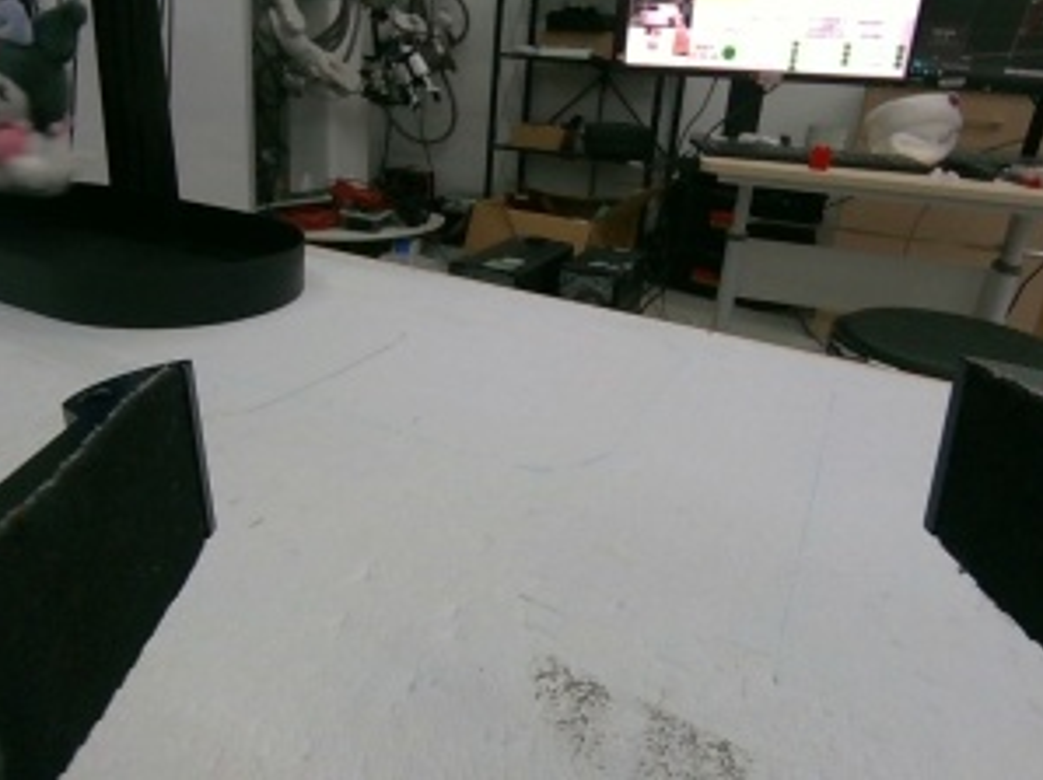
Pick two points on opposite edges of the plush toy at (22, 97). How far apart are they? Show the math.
Actual size: about 11.4 cm
Edge pixels: (22, 8), (22, 190)
Size in the image = 190 - 8 = 182 px
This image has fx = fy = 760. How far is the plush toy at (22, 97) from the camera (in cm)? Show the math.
Depth = focal length * actual size / size in the image = 760 * 11.4 / 182 = 47.6 cm
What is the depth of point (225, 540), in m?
0.22
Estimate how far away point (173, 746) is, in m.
0.15
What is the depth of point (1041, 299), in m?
2.07
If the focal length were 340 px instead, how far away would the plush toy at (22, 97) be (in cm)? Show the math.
Depth = focal length * actual size / size in the image = 340 * 11.4 / 182 = 21.3 cm
